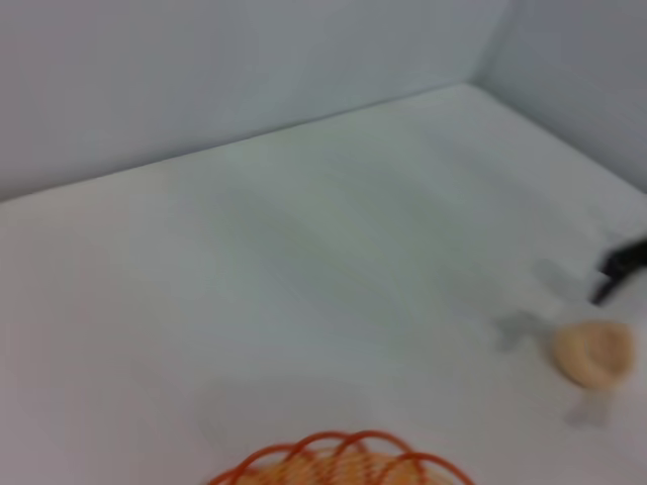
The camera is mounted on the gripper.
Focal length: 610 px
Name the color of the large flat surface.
White
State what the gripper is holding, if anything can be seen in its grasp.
Nothing visibly held
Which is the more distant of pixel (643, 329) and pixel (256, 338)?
Pixel (643, 329), by depth.
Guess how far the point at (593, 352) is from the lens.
Roughly 18.9in.
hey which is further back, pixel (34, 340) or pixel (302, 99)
It's pixel (302, 99).
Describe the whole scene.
A mostly empty white surface is bordered by pale walls at the back and right. An object with orange-red looped edging is partly visible at the bottom, and a blurry beige rounded object sits on the right. A dark item is cut off at the right edge.
